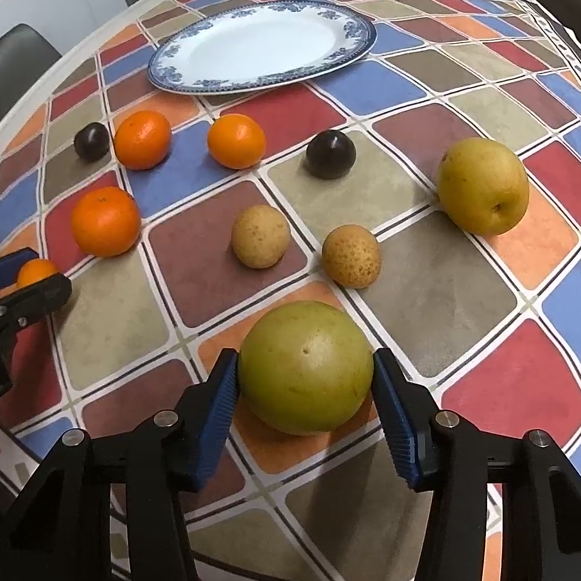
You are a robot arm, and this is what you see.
Which way do you tap the large green-yellow fruit at (307, 367), left or right in this view, to close the gap between it and the yellow pear at (483, 186)?
=> Right
Is it false or true that the yellow pear at (483, 186) lies on the side of the large green-yellow fruit at (307, 367) opposite the right?
=> False
If the small orange at (36, 270) were slid straight up to the top edge of the photo, would it still be in the left half?
=> Yes
Does dragging the small orange at (36, 270) rightward take it away from the middle of the image?
=> No
